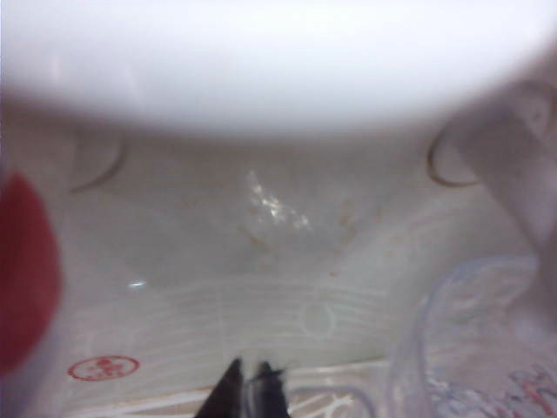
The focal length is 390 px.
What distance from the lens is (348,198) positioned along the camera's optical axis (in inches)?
4.19

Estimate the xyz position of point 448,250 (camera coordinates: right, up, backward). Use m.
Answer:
(0.059, -0.014, -0.144)

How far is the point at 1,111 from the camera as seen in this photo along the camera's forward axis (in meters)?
0.07

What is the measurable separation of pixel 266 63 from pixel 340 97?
1.8 cm

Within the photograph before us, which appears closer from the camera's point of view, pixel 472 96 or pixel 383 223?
pixel 472 96

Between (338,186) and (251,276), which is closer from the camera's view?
(338,186)

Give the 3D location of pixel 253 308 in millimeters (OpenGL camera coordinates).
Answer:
(-12, -36, -143)

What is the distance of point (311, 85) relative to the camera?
0.08 m

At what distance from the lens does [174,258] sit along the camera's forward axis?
0.358 ft

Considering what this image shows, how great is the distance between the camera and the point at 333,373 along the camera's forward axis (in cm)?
14.5

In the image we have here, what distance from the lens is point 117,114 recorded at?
73 millimetres

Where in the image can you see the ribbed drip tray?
(262, 314)

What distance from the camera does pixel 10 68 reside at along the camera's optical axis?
2.52 inches

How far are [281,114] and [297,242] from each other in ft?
0.15

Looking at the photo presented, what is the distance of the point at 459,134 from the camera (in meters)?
0.10

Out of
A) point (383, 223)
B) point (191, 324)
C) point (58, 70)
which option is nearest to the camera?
point (58, 70)

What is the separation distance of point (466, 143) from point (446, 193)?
21 mm

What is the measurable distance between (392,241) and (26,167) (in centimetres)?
10.2
